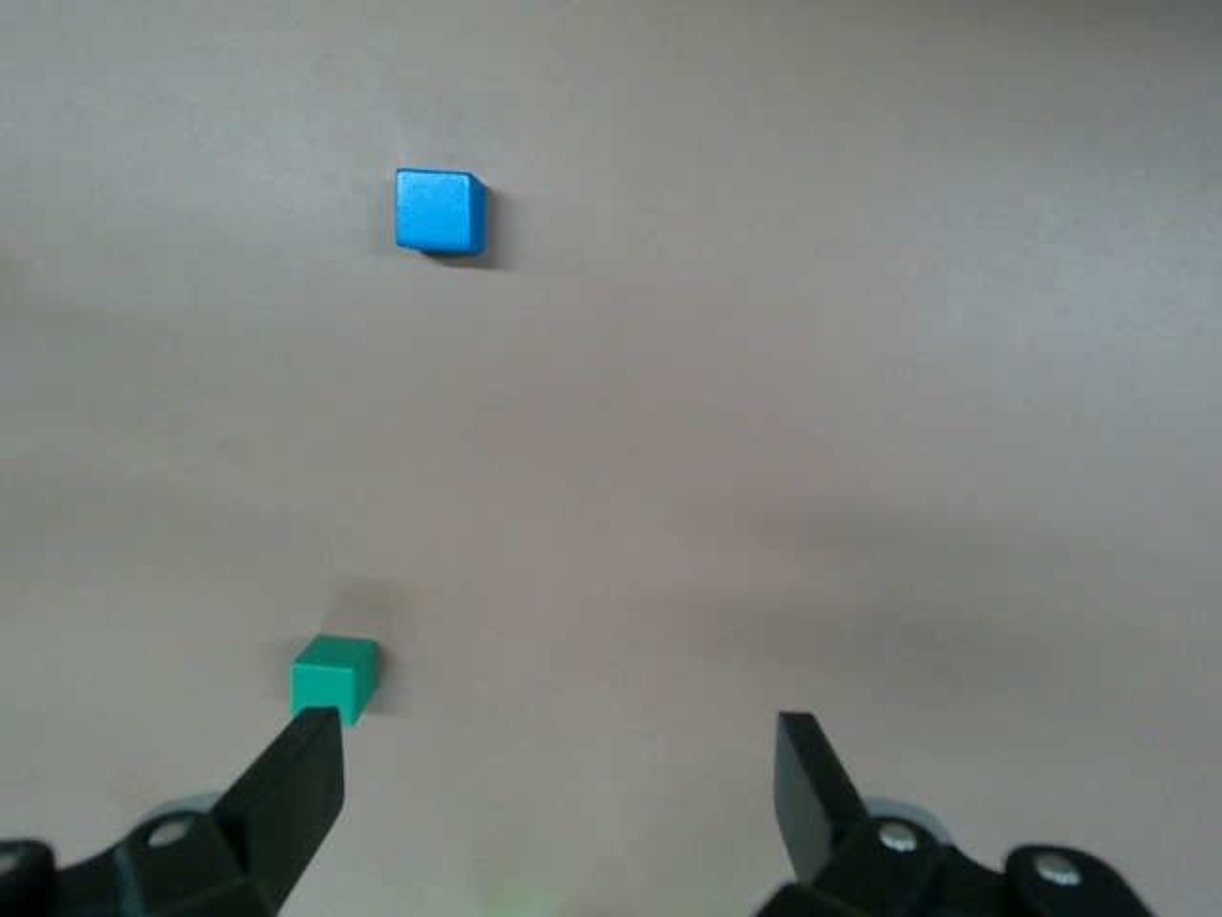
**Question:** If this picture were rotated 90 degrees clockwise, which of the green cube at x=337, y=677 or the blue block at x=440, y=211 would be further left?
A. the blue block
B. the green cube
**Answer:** B

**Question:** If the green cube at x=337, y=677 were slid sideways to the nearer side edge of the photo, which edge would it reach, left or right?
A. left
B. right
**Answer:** A

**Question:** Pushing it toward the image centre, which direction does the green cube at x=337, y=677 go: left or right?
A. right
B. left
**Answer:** A

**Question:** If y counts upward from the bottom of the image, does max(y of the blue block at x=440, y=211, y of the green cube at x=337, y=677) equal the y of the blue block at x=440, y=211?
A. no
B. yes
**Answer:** B

